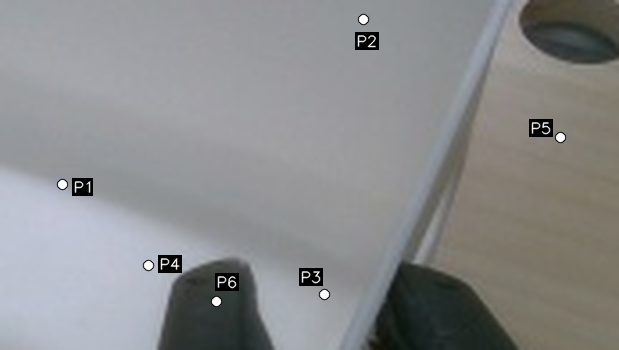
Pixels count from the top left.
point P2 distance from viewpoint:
21.5 cm
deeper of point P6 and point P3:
point P3
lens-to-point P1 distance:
27.6 cm
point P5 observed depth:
31.5 cm
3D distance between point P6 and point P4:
17.7 cm
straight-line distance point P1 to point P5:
19.0 cm
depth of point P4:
25.9 cm
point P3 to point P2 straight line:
9.0 cm
